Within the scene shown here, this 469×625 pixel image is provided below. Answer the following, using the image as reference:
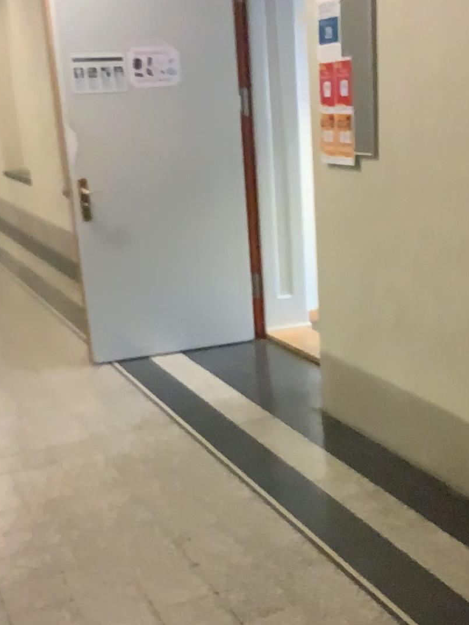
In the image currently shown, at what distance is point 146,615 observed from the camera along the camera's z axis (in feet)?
9.07

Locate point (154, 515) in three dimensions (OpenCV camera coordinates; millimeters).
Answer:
(-298, 754, 3457)

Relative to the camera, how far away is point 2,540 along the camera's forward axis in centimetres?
333

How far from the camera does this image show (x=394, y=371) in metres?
3.84

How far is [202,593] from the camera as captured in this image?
9.40 feet

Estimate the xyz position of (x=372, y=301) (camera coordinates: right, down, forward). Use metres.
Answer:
(0.58, -0.05, 3.92)

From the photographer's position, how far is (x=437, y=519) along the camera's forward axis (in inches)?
128

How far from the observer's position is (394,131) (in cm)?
361

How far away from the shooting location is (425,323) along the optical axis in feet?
11.7

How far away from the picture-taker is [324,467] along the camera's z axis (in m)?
3.78

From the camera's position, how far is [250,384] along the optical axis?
16.1 ft

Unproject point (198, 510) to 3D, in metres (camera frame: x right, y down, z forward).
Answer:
(-0.14, 0.74, 3.47)
